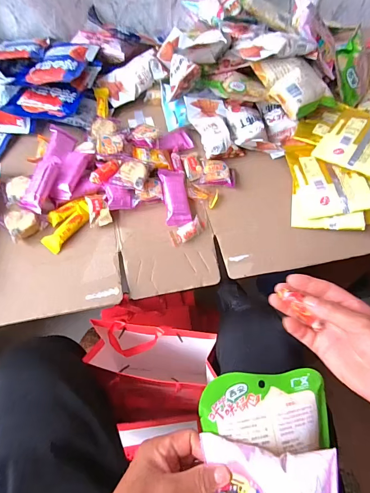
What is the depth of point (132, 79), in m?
0.59
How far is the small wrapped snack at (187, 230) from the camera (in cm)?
47.2
